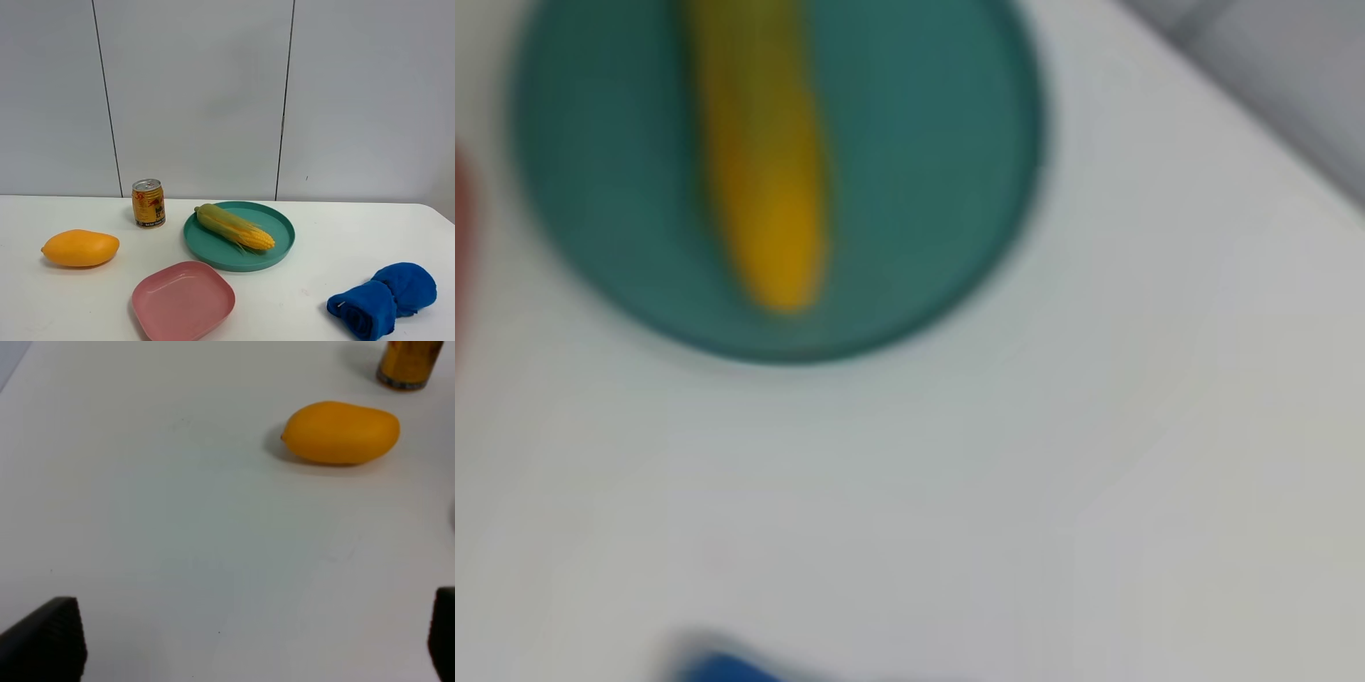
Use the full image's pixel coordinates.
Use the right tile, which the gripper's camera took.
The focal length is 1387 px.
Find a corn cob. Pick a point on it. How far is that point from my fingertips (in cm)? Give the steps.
Where the fingertips would meet: pixel (864, 569), depth ≈ 12.0 cm
Corn cob: pixel (752, 112), depth ≈ 54.6 cm
Forward = object depth − fingertip depth = 54.6 − 12.0 = 42.6 cm
Right of the fingertips ≈ -2.7 cm
Down from the fingertips ≈ -7.0 cm
Total distance = √(forward² + right² + down²) = √(42.6² + (-2.7)² + (-7.0)²) = 43.3 cm
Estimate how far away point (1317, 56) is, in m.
0.60
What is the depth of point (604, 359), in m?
0.54
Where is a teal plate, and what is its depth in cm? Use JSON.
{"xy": [957, 63], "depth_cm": 60.6}
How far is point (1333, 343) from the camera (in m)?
0.60
